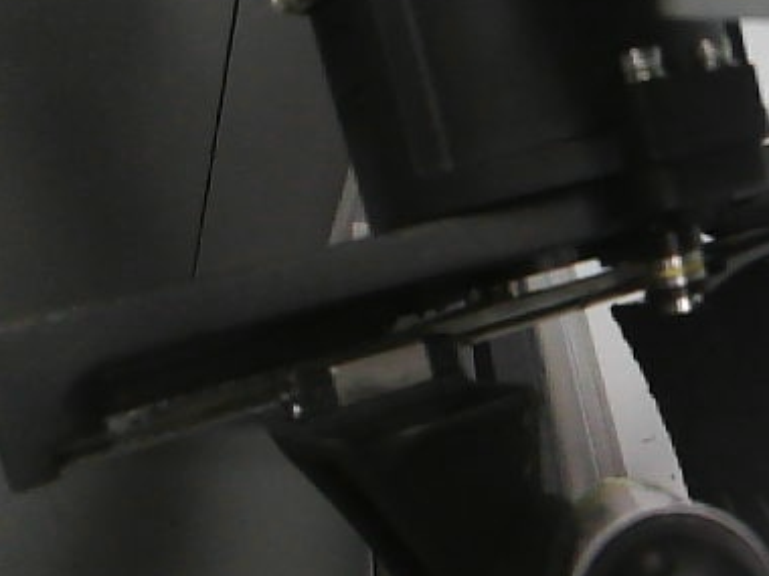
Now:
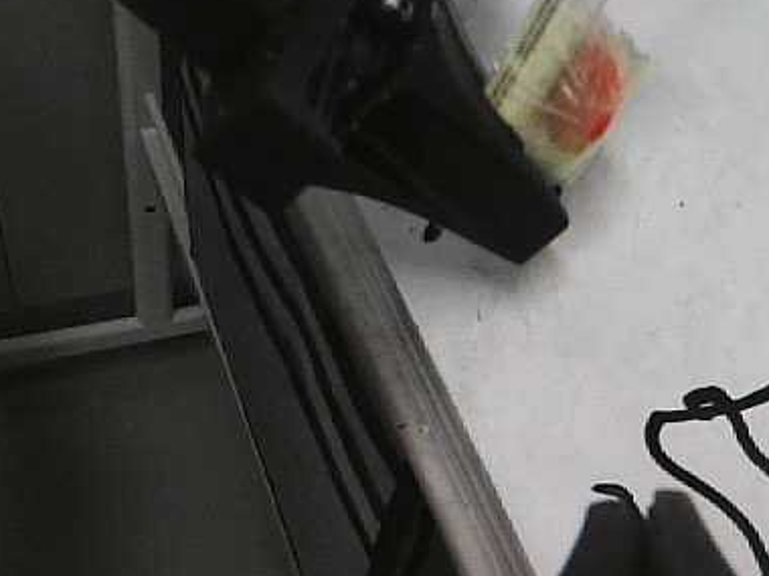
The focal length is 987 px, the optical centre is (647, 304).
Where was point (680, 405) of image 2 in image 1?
out of view
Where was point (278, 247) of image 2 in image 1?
hidden
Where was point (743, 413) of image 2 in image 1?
out of view
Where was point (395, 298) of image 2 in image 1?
hidden
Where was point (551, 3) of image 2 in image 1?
moved
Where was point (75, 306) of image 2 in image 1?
hidden
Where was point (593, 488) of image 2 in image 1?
out of view
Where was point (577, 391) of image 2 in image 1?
out of view
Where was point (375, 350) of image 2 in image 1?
out of view
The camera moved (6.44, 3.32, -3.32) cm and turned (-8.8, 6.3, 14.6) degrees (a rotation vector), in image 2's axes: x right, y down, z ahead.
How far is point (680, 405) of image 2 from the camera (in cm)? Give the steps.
In image 1: out of view, so can't triangulate
Depth: about 28.5 cm
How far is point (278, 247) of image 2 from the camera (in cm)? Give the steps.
In image 1: hidden, so can't triangulate
Depth: about 54.4 cm
